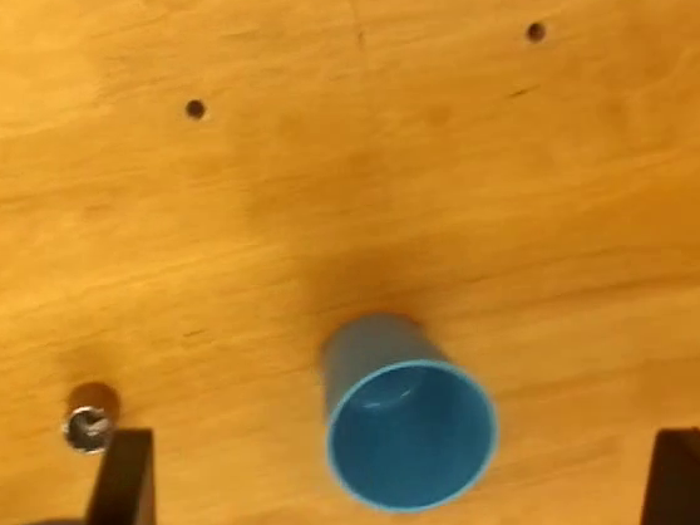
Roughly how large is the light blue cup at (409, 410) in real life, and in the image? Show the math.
True size ≈ 9.1 cm
Opposite edges: (404, 318), (416, 510)
Size in the image = √((416 − 404)² + (510 − 318)²) = 192 px
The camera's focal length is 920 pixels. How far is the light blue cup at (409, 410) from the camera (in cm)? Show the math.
Depth = focal length × true size ÷ size in the image = 920 × 9.1 ÷ 192 = 43.6 cm
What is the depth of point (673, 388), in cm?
49.4
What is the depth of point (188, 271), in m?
0.456
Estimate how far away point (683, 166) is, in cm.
44.3
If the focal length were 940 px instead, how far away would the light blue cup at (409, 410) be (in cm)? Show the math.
Depth = focal length × true size ÷ size in the image = 940 × 9.1 ÷ 192 = 44.6 cm
